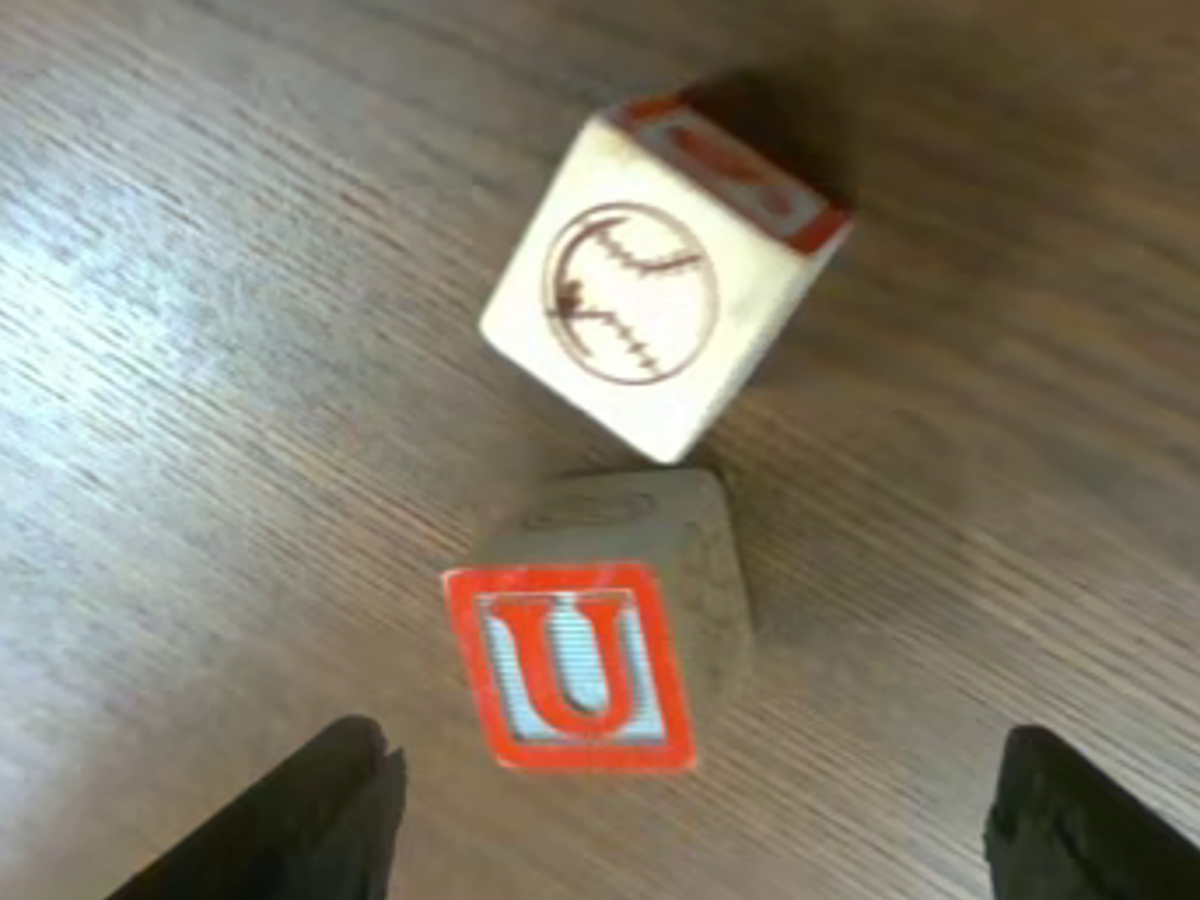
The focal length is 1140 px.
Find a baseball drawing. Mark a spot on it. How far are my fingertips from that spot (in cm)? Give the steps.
Where the fingertips would meet: pixel (683, 782), depth: about 9.5 cm
Baseball drawing: pixel (631, 281), depth: about 12.9 cm
Ahead = object depth - fingertip depth = 12.9 - 9.5 = 3.4 cm
Right of the fingertips: about -0.6 cm
Down from the fingertips: about -4.4 cm
Total distance = sqrt(ahead^2 + right^2 + down^2) = sqrt(3.4^2 + (-0.6)^2 + (-4.4)^2) = 5.6 cm
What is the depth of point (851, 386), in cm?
15.6
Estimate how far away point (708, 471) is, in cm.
16.5
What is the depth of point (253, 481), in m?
0.192
